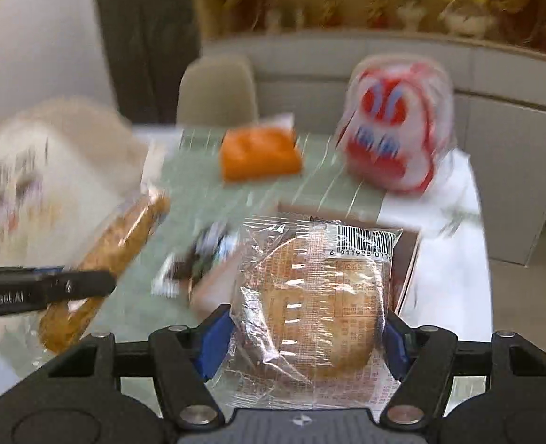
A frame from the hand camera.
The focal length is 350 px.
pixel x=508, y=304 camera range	122.9 cm
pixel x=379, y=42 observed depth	119.2 cm
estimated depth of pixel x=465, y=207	50.5 cm
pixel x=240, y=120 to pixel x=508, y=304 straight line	141.8 cm
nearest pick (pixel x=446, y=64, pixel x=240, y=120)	Pixel x=446, y=64
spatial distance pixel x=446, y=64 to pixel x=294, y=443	138.2 cm
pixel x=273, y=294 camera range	13.1 cm
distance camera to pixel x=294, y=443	5.0 cm
